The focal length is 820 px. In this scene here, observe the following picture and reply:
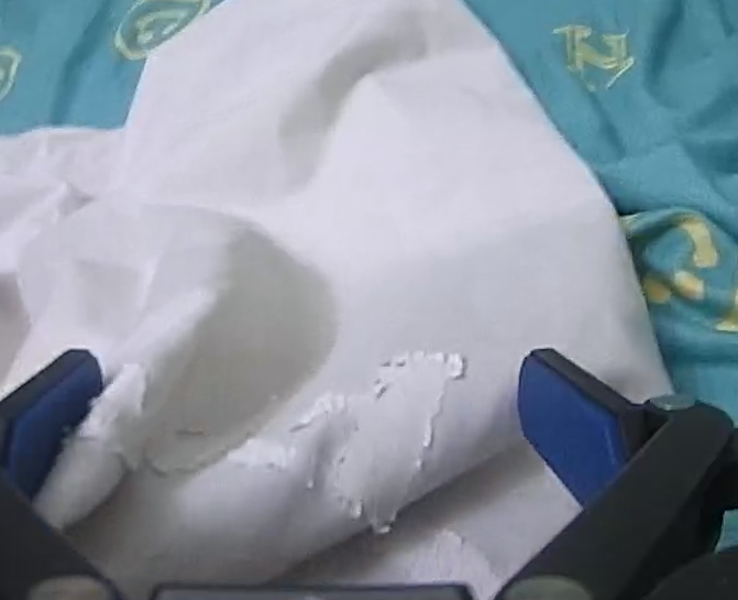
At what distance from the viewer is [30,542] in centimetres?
6.7

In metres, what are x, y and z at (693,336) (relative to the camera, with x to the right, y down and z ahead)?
(0.118, 0.016, 0.284)

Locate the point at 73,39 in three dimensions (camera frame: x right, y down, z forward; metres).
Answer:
(-0.251, -0.217, 0.640)

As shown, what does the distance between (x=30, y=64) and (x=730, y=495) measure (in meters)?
0.687

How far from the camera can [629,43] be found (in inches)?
15.68

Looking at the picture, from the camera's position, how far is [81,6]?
670 millimetres

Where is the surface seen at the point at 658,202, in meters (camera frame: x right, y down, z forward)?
(0.120, -0.038, 0.324)

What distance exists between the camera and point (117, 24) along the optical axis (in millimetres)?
629

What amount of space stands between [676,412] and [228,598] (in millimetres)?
61

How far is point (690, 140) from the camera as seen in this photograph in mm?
333

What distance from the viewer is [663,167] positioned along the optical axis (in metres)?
0.328

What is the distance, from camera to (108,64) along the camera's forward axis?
1.944ft

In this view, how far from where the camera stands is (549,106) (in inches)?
15.40

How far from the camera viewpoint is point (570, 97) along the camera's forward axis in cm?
38.8
